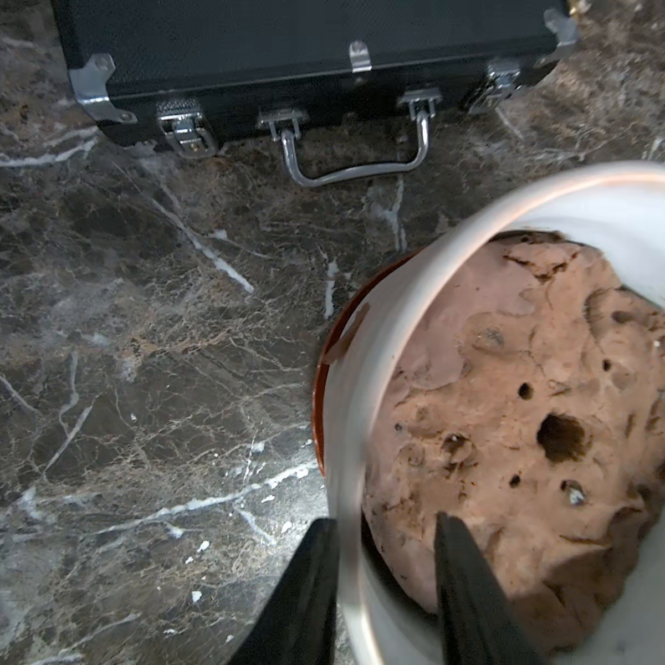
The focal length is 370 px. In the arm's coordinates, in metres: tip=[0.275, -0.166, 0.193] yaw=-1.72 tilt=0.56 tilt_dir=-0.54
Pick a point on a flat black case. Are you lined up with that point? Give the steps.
Flat black case: pixel (313, 52)
Where the gripper would land: (330, 408)
Error right in the image ≈ -0.014 m
Error up in the image ≈ 0.199 m
Image right, in the arm's axes = (cos(yaw), sin(yaw)) = (cos(-1.72), sin(-1.72)) = (-0.149, -0.989)
Image up, in the arm's axes = (-sin(yaw), cos(yaw)) = (0.989, -0.149)
Move = error right × image right + error up × image up = -0.014 × (-0.149, -0.989) + 0.199 × (0.989, -0.149) = (0.199, -0.016) m
Target = tip + move = (0.275, -0.166) + (0.199, -0.016) = (0.474, -0.182) m
Distance to move = √(0.199² + (-0.016)²) = 0.200 m
Lined up (within 0.02 m)? 0.200 ≥ 0.02, so no
